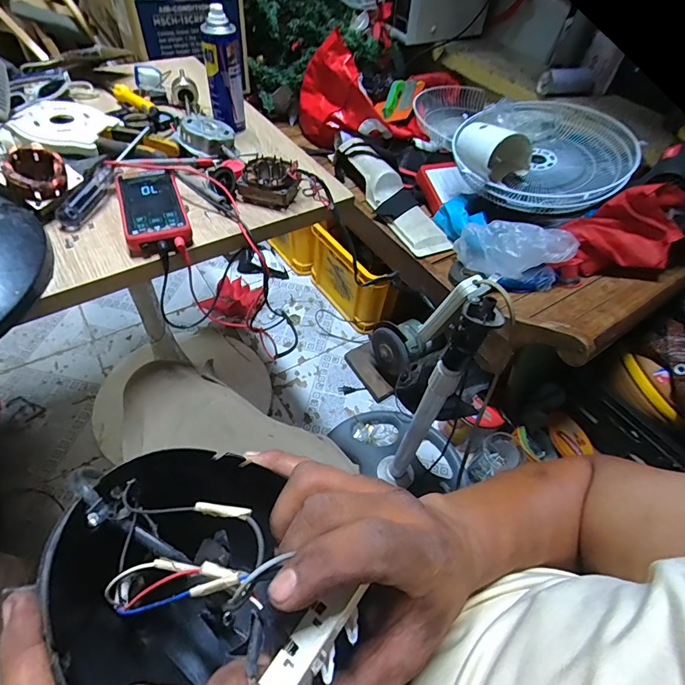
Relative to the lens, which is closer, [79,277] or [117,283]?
[79,277]

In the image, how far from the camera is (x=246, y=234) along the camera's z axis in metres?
0.534

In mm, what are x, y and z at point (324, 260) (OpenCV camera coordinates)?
(-62, -280, 1407)

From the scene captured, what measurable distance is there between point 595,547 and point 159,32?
129.2 cm

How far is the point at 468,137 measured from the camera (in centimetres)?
99.4

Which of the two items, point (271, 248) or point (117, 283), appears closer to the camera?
point (117, 283)

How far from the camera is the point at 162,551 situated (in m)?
0.217

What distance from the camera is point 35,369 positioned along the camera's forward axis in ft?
4.021

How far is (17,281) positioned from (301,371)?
908 mm

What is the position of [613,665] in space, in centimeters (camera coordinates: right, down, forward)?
(12.0, 14.3, 18.3)

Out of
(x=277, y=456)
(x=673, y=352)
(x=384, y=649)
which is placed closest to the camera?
(x=384, y=649)

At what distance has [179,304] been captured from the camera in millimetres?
1455

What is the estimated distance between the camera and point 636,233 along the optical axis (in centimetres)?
91.7

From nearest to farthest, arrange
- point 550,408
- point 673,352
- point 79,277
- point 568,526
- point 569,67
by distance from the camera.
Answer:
point 568,526 < point 79,277 < point 673,352 < point 550,408 < point 569,67

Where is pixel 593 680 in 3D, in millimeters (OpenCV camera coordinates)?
(111, 149, 182)

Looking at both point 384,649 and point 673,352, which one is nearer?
point 384,649

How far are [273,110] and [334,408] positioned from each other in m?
1.002

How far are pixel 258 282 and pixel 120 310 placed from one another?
0.458m

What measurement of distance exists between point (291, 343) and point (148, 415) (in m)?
0.792

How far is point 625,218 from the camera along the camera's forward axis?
91.6 centimetres

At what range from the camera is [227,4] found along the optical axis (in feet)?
3.352

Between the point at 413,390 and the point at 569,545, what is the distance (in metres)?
0.483

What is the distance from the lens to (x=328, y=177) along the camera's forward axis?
0.632m
